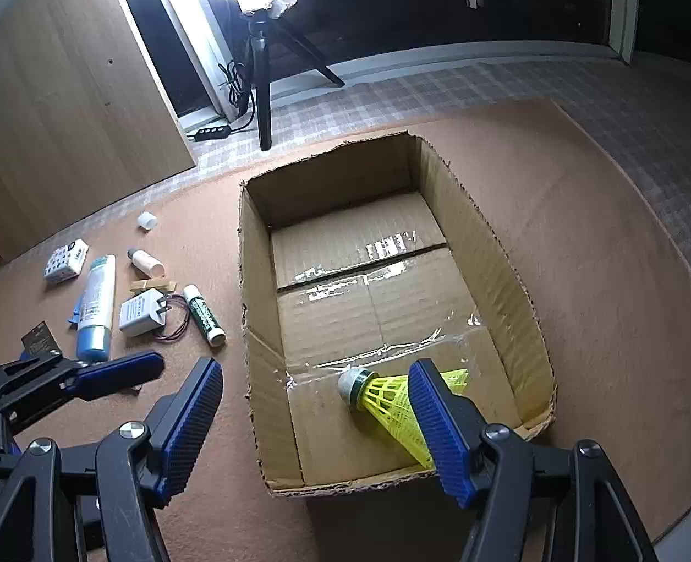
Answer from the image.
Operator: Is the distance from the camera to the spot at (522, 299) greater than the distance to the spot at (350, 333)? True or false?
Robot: False.
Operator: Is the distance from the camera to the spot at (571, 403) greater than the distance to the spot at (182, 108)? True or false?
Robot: False.
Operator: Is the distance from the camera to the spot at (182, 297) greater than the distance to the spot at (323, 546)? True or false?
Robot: True.
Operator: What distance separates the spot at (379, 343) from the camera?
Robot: 9.2 inches.
